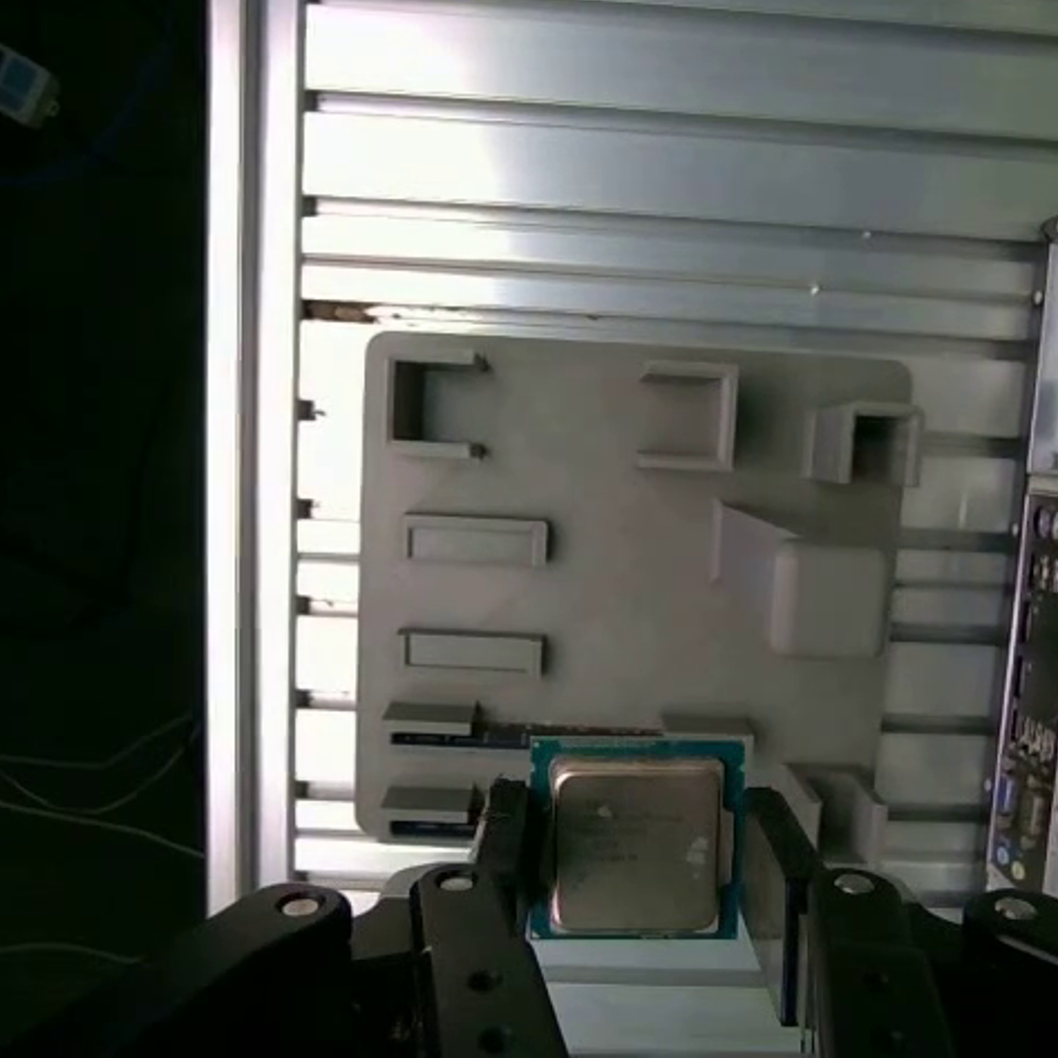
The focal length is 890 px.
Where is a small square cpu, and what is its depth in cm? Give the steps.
Location: (643, 806)
Endpoints: (638, 739), (638, 936)
Size in pixels = 936 - 739 = 197 px
Physical size: about 3.5 cm
Distance = focal length * physical size / size in pixels = 890 * 3.5 / 197 = 15.8 cm
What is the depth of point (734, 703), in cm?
36.7
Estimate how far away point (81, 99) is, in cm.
112.6
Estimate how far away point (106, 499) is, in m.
1.188
